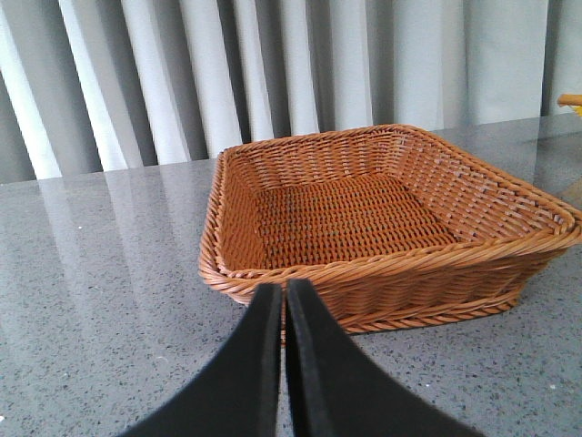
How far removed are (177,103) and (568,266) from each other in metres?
0.588

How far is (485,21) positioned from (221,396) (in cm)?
77.7

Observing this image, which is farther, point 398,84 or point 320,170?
point 398,84

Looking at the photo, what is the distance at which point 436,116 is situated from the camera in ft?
2.501

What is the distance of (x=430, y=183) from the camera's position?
454mm

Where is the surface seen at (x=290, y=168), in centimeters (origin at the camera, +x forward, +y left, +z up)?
(55.1, 0.1, 3.6)

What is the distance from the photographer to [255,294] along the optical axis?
0.105 meters

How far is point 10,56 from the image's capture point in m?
0.663

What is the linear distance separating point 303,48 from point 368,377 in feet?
2.246

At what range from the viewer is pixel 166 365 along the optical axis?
288 mm

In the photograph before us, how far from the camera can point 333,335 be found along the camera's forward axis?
8.4cm

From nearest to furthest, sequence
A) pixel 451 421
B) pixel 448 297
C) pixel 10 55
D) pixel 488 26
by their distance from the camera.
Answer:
pixel 451 421, pixel 448 297, pixel 10 55, pixel 488 26

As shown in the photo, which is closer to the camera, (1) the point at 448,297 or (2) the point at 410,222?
(1) the point at 448,297

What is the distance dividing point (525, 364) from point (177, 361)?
21.0 centimetres

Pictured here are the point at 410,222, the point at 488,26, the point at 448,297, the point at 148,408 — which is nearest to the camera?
the point at 148,408

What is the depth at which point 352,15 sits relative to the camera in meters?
0.682

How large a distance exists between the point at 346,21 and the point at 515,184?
0.443 m

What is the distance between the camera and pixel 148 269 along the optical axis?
412 mm

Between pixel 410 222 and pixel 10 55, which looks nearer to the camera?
pixel 410 222

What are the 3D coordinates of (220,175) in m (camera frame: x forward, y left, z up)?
(0.447, 0.071, 0.023)

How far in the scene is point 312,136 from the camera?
1.815 feet

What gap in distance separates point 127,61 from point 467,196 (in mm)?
575

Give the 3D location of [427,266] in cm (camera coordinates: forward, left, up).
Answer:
(24.5, -7.5, -3.7)
